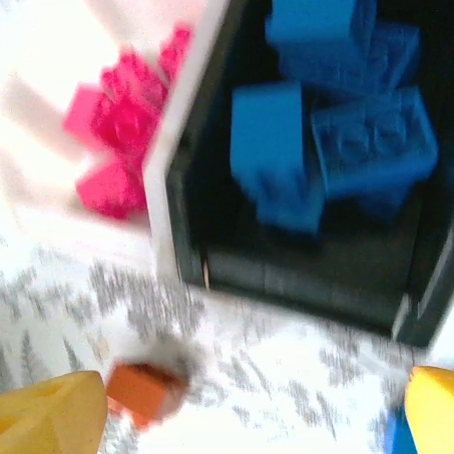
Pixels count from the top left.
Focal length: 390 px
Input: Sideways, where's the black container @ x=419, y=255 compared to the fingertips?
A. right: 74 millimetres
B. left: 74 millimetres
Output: A
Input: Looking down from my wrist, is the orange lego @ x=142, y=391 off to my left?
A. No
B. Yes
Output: B
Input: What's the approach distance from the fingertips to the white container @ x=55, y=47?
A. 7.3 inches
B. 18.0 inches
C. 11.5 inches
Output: A
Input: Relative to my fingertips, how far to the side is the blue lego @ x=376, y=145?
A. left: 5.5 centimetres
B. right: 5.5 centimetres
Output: B
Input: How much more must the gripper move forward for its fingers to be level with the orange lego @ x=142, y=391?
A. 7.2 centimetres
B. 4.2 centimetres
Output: A
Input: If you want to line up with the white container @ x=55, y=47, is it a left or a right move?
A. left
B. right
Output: A
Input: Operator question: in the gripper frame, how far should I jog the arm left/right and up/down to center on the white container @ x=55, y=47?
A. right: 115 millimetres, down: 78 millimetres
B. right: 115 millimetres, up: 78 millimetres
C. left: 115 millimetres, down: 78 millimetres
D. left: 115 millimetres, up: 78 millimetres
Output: D
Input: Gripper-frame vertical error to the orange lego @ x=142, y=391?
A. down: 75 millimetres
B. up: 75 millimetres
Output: A
